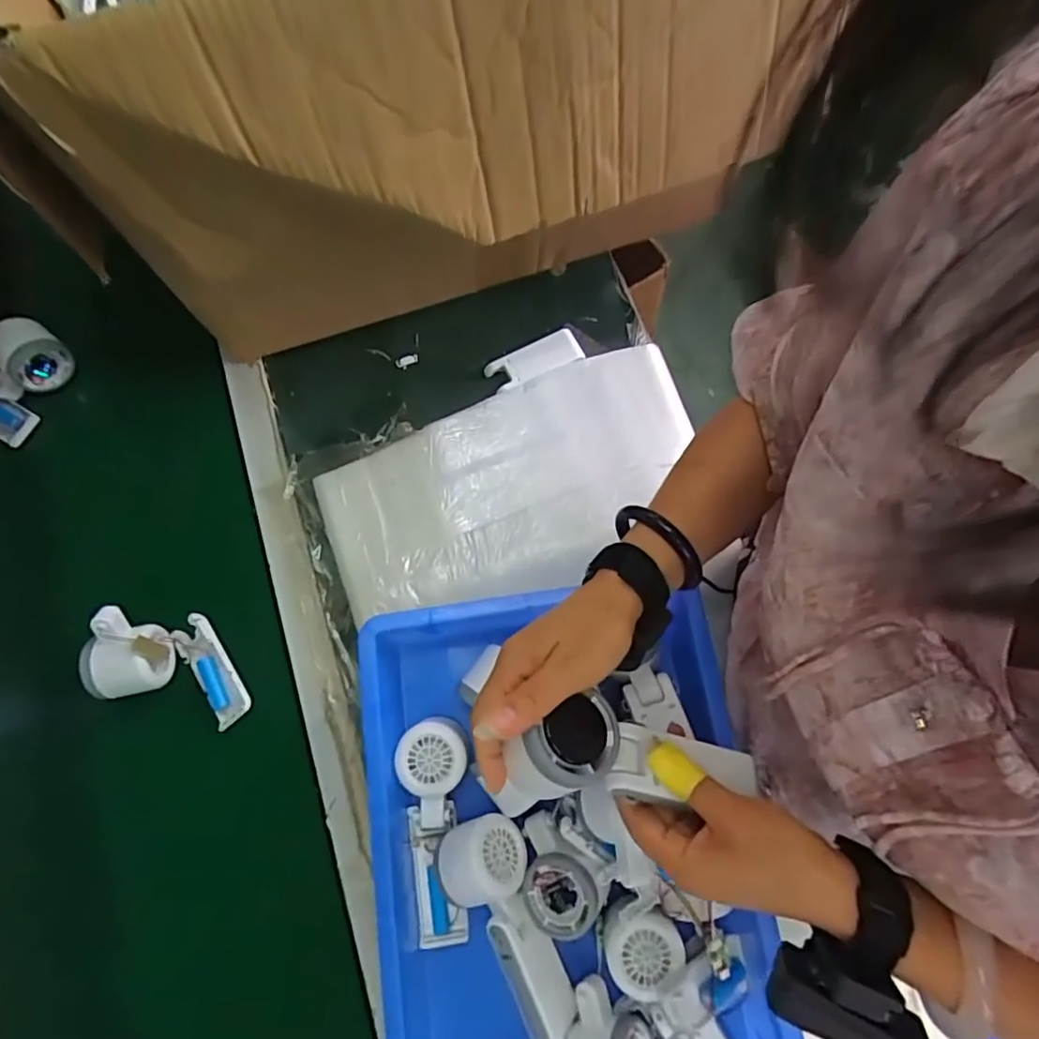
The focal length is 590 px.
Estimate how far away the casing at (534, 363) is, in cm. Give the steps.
Opposite edges: (487, 377), (576, 338)
Physical span: about 10.5 cm
Apparent span = sqrt((576 - 487)^2 + (377 - 338)^2) = 97 px
Depth = focal length * physical span / apparent span = 590 * 10.5 / 97 = 63.9 cm
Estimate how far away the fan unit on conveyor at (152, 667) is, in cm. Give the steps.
Opposite edges: (79, 656), (252, 702)
Physical span: about 15.9 cm
Apparent span = sqrt((252 - 79)^2 + (702 - 656)^2) = 179 px
Depth = focal length * physical span / apparent span = 590 * 15.9 / 179 = 52.4 cm
